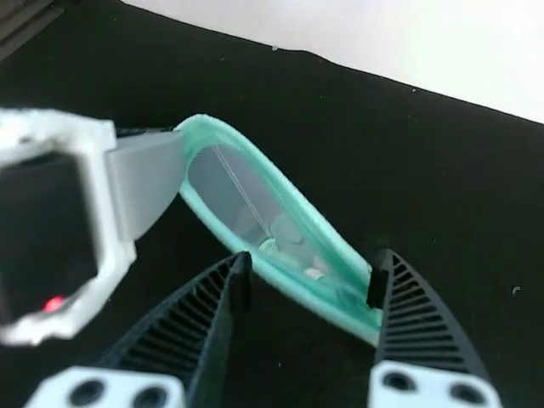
How do the surface at x=317, y=186 and the surface at x=212, y=19 compare, which is closer to the camera?
(A) the surface at x=212, y=19
(B) the surface at x=317, y=186
-> (B)
Does the camera see the surface at x=447, y=334 from a shorter distance than the surface at x=503, y=141?
(A) Yes
(B) No
-> (A)
How far is the surface at x=317, y=186 from the surface at x=293, y=136?
(A) 14 cm
(B) 19 cm
(C) 7 cm
(D) 10 cm
-> (C)
From the camera, how far is the surface at x=293, y=136?
(A) 69 cm
(B) 41 cm
-> (B)
The surface at x=403, y=157 or the surface at x=164, y=392, which one's closer?
(A) the surface at x=164, y=392
(B) the surface at x=403, y=157
-> (A)
